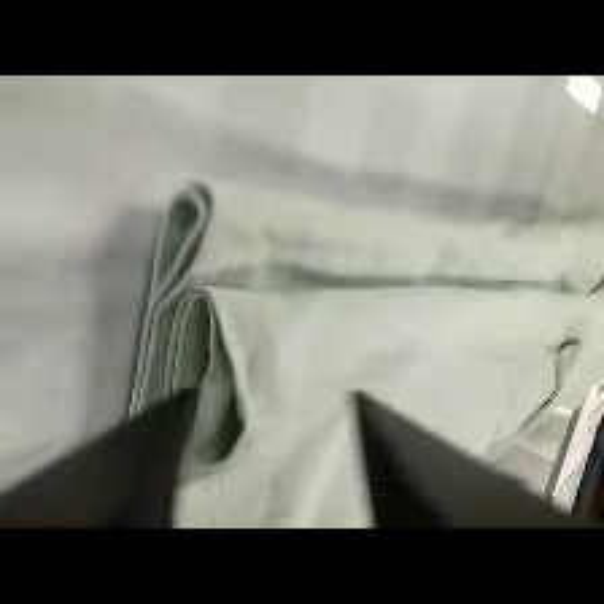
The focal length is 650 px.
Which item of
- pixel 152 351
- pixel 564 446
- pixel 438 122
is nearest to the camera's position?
pixel 152 351

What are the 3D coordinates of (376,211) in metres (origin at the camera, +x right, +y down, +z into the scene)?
(0.038, -0.041, 0.263)

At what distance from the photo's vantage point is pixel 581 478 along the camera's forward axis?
43.96 inches

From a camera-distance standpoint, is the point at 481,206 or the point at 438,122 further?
the point at 481,206

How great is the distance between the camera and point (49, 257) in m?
0.147

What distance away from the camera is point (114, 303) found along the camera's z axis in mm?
166

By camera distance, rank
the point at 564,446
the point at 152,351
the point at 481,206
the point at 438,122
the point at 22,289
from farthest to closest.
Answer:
the point at 564,446 > the point at 481,206 > the point at 438,122 > the point at 152,351 > the point at 22,289

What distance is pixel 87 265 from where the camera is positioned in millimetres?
156

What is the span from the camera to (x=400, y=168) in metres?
0.265

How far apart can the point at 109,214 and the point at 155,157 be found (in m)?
0.019

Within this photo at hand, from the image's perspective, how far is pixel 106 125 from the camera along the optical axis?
0.487 ft

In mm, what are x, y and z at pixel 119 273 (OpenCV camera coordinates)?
(-41, -10, 165)

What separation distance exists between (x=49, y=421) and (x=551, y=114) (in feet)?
1.154

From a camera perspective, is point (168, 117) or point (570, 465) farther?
point (570, 465)

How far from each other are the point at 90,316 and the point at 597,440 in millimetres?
1145

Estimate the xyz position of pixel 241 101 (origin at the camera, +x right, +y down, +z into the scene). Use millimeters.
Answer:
(-11, -59, 181)

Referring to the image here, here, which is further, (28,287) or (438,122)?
(438,122)

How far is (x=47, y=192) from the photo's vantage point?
14.2 cm

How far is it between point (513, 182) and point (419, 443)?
0.315m

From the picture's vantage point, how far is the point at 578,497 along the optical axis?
1.166 meters

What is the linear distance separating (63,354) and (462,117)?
21.8cm

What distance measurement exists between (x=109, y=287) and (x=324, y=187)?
0.308 feet

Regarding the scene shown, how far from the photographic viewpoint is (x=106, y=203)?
6.11 inches
